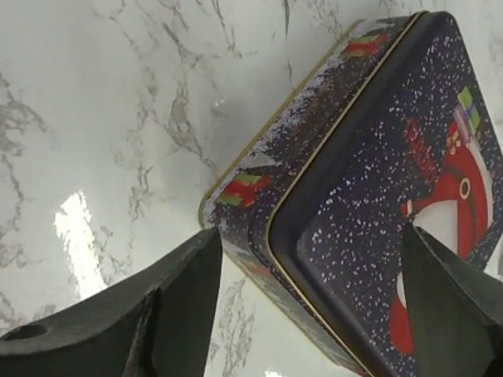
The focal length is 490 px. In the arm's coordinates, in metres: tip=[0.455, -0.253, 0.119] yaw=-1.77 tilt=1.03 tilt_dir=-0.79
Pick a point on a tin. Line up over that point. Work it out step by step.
Tin: at (396, 175)
Spot straight below the gripper: (153, 201)
Offset right in the image ~ 0.095 m
Offset up in the image ~ 0.010 m
Image right, in the arm's axes = (cos(yaw), sin(yaw)) = (cos(-1.77), sin(-1.77)) = (-0.198, -0.980)
Image up, in the arm's axes = (-sin(yaw), cos(yaw)) = (0.980, -0.198)
Move = offset right * image right + offset up * image up = 0.095 * (-0.198, -0.980) + 0.010 * (0.980, -0.198) = (-0.009, -0.095) m
Goal = tip + move = (0.455, -0.253) + (-0.009, -0.095) = (0.446, -0.348) m
Distance to move = sqrt((-0.009)**2 + (-0.095)**2) = 0.095 m
Lined up before moving (within 0.02 m)? 0.095 >= 0.02, so no
